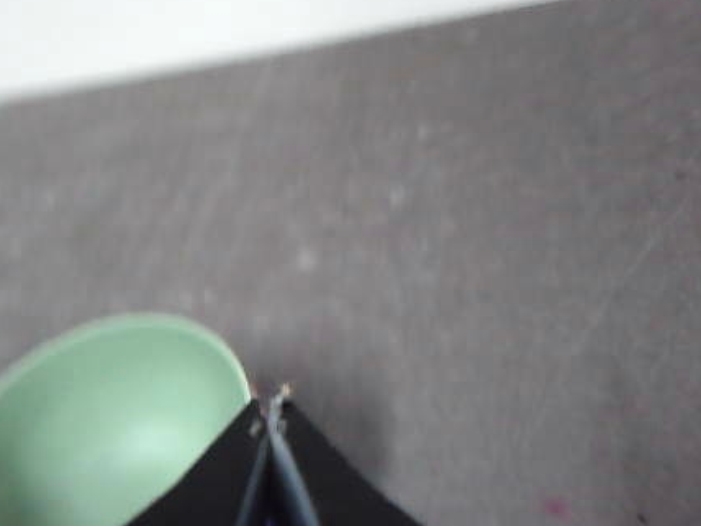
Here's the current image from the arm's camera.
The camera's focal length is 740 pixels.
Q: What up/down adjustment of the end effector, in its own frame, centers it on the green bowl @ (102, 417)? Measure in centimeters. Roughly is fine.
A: 14 cm down.
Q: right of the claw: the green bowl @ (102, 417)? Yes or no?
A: No.
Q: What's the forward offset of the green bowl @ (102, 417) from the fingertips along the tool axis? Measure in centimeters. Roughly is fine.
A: 22 cm.
